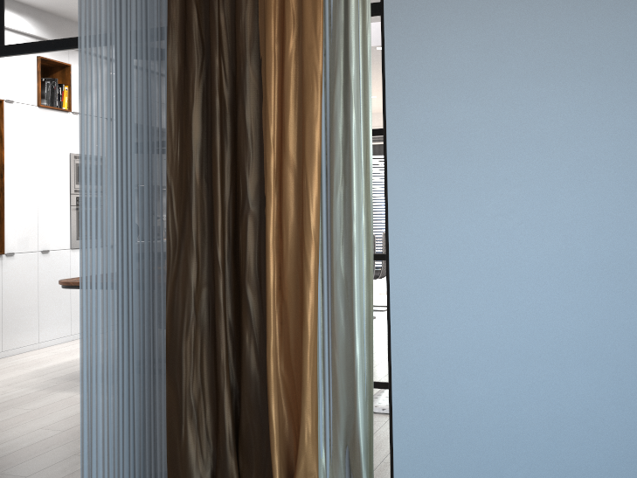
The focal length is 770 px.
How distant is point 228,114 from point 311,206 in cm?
53

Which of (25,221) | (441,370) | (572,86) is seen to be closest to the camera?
(572,86)

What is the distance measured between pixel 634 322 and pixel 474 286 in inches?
21.7

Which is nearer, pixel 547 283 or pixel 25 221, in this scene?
pixel 547 283

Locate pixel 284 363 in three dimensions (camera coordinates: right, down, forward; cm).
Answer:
(-13, 48, 302)

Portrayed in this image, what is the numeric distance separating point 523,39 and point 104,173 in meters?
1.81

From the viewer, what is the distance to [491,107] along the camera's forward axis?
2.79 m

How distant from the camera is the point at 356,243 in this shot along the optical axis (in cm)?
285

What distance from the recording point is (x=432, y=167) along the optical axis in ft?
9.44

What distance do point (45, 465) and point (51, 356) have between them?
3302 millimetres

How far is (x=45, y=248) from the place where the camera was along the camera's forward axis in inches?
305

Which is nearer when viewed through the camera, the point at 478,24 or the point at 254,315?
the point at 478,24

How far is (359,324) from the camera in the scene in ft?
9.38

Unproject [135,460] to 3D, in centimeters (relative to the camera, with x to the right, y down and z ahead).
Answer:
(-77, 93, 333)

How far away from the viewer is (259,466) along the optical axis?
3.02 m

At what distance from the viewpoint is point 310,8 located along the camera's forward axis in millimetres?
2916

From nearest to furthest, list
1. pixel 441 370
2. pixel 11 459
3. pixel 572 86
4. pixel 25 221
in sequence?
pixel 572 86
pixel 441 370
pixel 11 459
pixel 25 221

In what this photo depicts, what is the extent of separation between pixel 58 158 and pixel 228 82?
17.6 feet

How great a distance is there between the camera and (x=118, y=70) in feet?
10.8

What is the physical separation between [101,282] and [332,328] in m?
1.08

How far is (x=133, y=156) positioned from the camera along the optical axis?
10.7 ft

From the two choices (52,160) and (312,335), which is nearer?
(312,335)

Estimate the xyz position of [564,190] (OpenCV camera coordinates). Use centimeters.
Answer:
(87, -17, 272)
